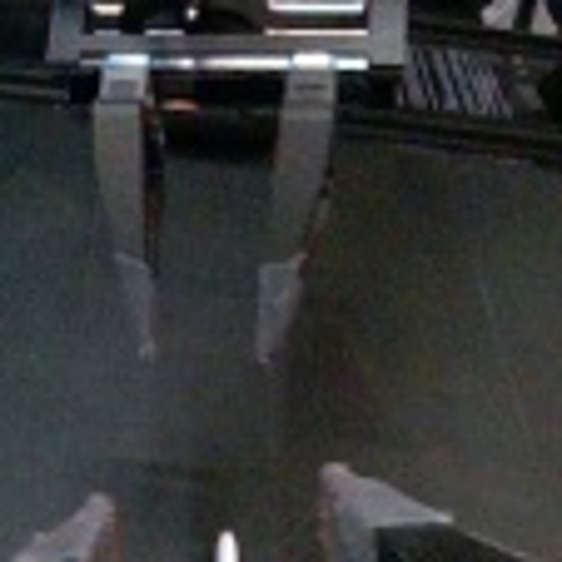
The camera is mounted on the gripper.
The distance between the camera and the surface at column 549, row 251 comes out to 0.588 m.
From where the picture was taken, the surface at column 131, row 57 is about 0.288 m away.
The estimated depth of the surface at column 315, row 385 from the camera is 0.460 m.
The 3D distance between the surface at column 315, row 385 and the surface at column 131, row 57 comes to 0.216 m.
From the viewpoint of this photo, the surface at column 236, row 539 is 0.381 m away.
The surface at column 300, row 82 and the surface at column 370, row 42 sit about 0.028 m from each other.
